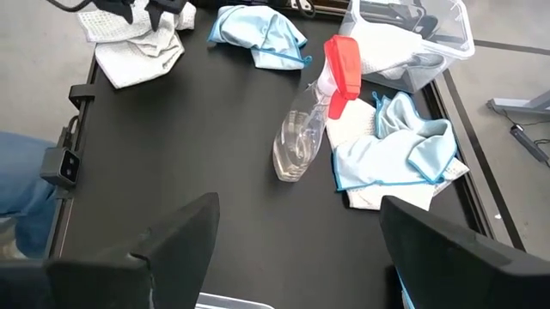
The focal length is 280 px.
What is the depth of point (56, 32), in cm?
150.7
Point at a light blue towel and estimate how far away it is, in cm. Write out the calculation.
Pixel: (401, 157)
Endpoints: (345, 142), (452, 134)
Size in pixels = sqrt((452 - 345)^2 + (142 - 134)^2) = 107 px
Physical size: about 19.6 cm
Depth = focal length * physical size / size in pixels = 280 * 19.6 / 107 = 51.3 cm
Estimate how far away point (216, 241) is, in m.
0.435
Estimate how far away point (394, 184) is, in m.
0.513
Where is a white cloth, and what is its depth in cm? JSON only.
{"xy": [352, 127], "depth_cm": 57.9}
